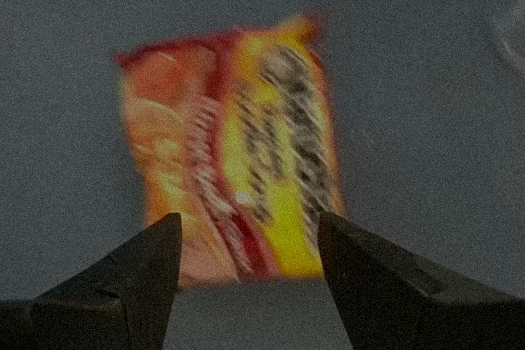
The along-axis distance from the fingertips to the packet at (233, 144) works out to 5.4 cm.
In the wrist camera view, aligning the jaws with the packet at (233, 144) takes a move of 0.8 cm to the left and 1.4 cm up.
